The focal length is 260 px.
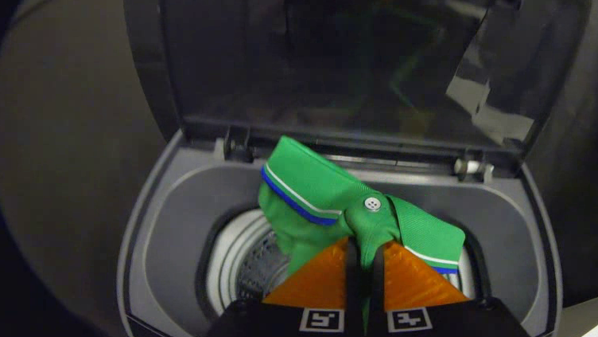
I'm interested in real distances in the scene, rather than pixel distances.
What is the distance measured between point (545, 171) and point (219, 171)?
2.650 ft

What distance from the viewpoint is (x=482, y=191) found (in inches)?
7.79

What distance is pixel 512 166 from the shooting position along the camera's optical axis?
8.31 inches

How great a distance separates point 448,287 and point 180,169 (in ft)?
0.864

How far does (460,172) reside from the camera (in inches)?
8.08

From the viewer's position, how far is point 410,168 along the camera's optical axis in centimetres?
22.6

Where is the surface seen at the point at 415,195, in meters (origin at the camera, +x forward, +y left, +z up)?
(0.225, -0.106, -0.031)

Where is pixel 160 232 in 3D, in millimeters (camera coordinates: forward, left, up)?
(218, 137, -72)

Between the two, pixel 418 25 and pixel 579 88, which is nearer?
pixel 418 25

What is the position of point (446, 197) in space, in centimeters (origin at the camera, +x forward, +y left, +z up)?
(21.6, -13.6, -3.5)

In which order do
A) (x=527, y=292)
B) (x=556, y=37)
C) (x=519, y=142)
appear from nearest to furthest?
1. (x=556, y=37)
2. (x=527, y=292)
3. (x=519, y=142)

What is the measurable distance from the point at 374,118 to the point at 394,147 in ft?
0.124

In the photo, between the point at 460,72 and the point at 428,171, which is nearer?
the point at 460,72

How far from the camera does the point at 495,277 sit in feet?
0.636

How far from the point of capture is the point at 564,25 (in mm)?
93

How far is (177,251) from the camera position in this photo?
0.777 feet

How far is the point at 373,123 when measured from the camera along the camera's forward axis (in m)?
0.229

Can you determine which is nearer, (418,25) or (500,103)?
(418,25)

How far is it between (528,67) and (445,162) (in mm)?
132

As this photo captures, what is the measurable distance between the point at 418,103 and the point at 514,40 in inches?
4.26

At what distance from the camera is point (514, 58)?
0.137 meters

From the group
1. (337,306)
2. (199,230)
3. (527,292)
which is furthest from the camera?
(199,230)

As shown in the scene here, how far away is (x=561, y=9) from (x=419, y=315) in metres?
0.259
